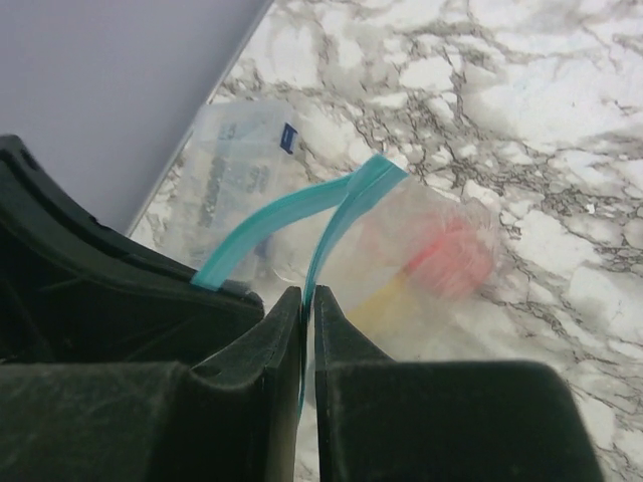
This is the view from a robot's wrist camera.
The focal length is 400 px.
From where the picture was taken, the surface at (50, 25) is about 42 cm away.
The surface at (351, 128) appears at a camera distance of 43 cm.
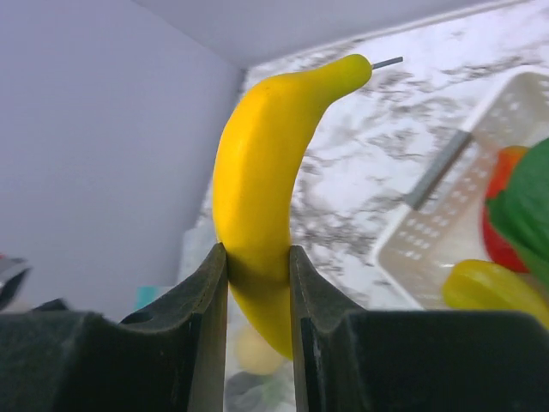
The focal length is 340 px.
From where the picture was taken, the surface at (358, 247) is about 44 cm away.
The surface at (261, 209) appears at a camera distance of 13 cm.
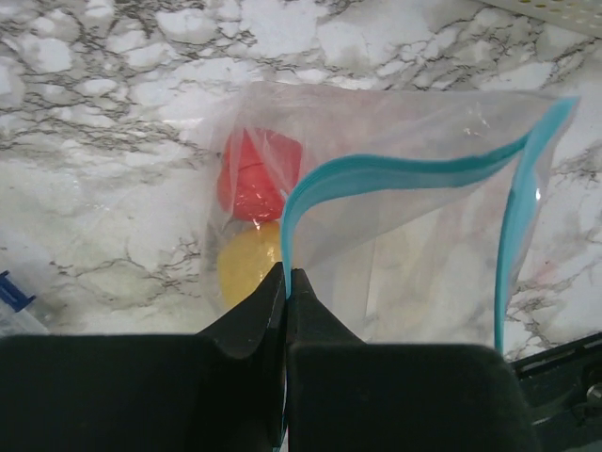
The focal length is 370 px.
From where the picture was taken, the surface at (311, 265) is about 33 cm away.
The surface at (250, 309) appears at a camera distance of 10 cm.
